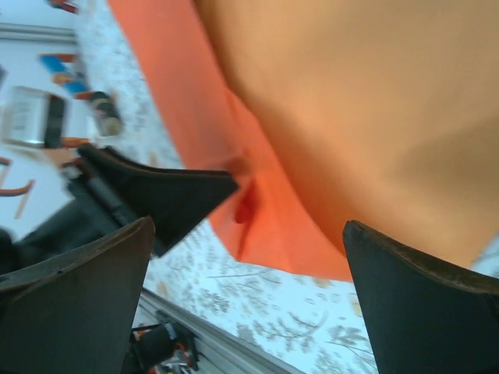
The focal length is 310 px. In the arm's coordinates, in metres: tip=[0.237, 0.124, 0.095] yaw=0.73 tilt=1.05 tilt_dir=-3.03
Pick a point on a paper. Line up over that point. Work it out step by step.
Paper: pixel (351, 117)
Spot straight below the gripper: (357, 190)
Gap right in the image ≈ -0.010 m
Gap up in the image ≈ 0.045 m
Image right, in the arm's axes = (cos(yaw), sin(yaw)) = (cos(0.73), sin(0.73)) = (0.745, 0.667)
Image up, in the arm's axes = (-sin(yaw), cos(yaw)) = (-0.667, 0.745)
Move = gap right × image right + gap up × image up = -0.010 × (0.745, 0.667) + 0.045 × (-0.667, 0.745) = (-0.037, 0.027) m
Target = tip + move = (0.237, 0.124) + (-0.037, 0.027) = (0.200, 0.151) m
Length of the move = √((-0.037)² + 0.027²) = 0.046 m
Lined up before the move (within 0.02 m)? 0.046 ≥ 0.02, so no
